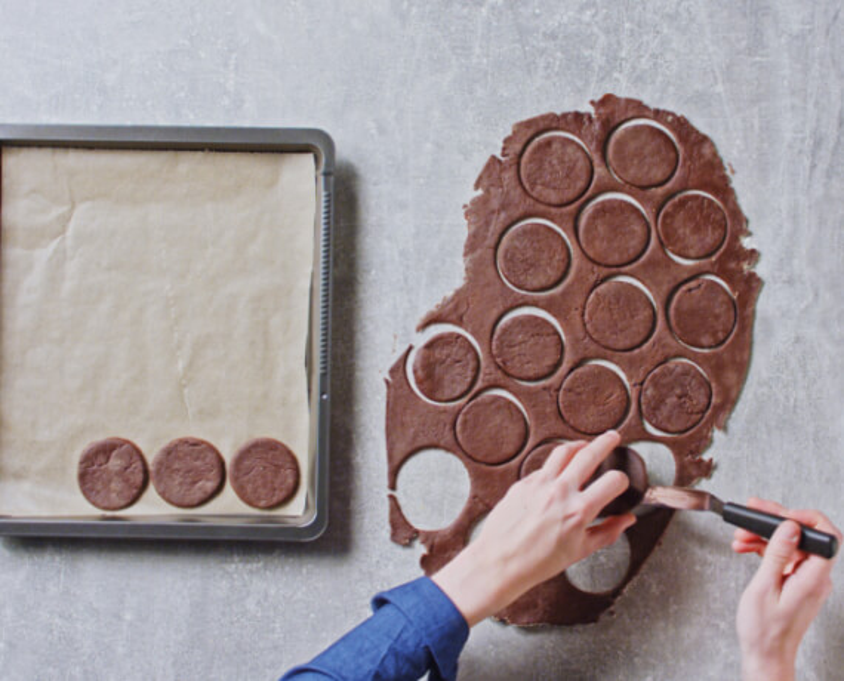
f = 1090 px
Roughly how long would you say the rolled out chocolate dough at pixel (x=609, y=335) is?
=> 44.6 cm
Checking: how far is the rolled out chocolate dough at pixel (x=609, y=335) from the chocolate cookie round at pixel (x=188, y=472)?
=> 36.8 cm
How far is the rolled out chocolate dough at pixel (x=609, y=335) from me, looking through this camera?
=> 91.7 cm
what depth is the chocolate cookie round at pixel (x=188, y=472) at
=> 90.1 cm
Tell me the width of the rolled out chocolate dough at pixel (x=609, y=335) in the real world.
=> 24.5 cm
